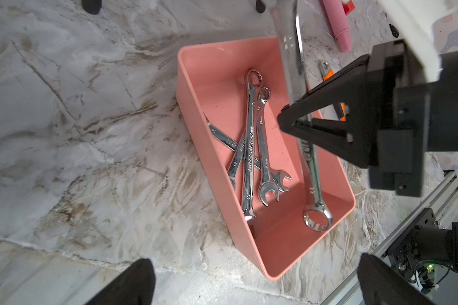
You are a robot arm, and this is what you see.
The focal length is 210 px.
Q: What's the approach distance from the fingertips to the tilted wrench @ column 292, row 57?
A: 10.5 cm
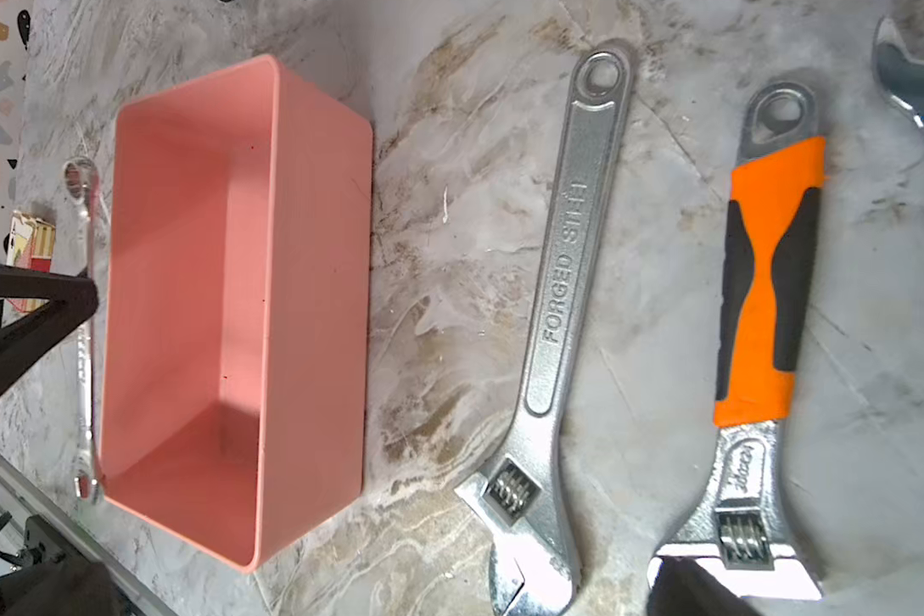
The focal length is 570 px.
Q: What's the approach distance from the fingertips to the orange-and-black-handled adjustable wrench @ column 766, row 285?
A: 12.0 cm
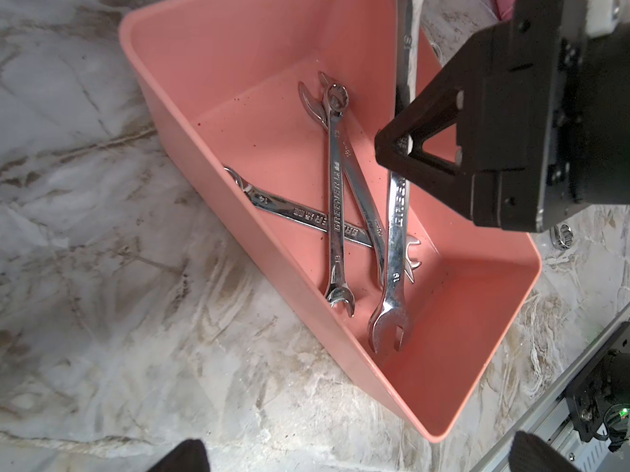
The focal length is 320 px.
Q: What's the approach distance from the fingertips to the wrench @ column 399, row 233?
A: 13.7 cm
